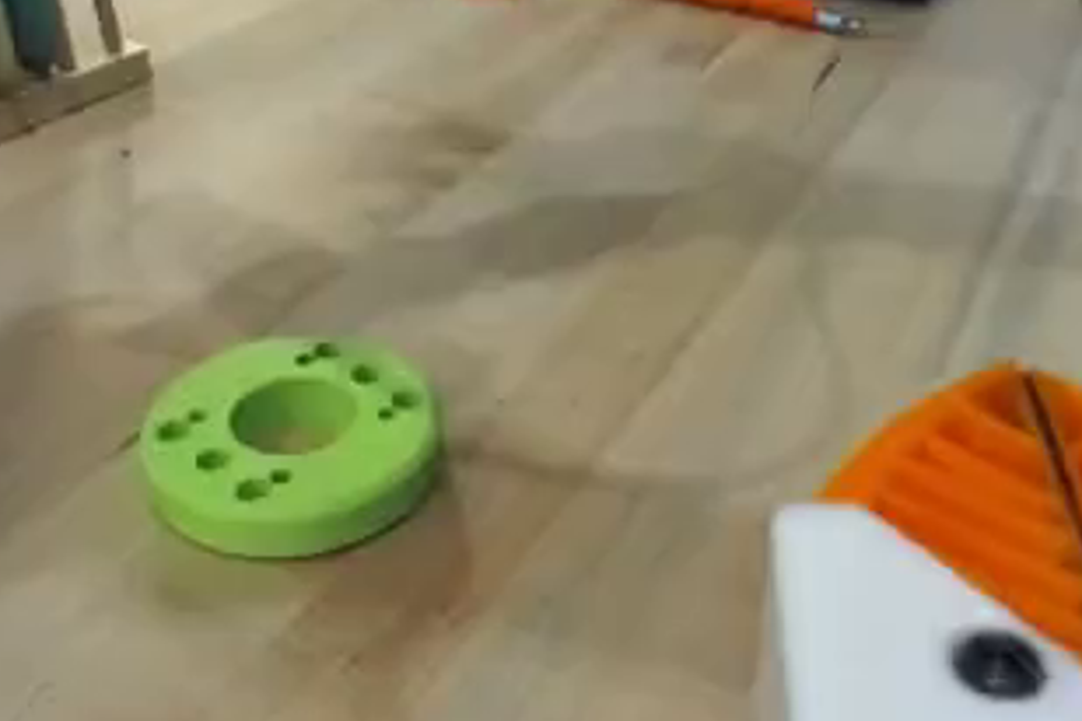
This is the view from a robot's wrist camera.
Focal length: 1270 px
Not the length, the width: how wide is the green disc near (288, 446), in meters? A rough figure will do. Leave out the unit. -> 0.09
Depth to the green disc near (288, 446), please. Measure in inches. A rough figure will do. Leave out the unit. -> 16
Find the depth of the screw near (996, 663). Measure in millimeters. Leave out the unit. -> 117
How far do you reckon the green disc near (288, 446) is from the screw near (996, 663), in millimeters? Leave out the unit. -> 332
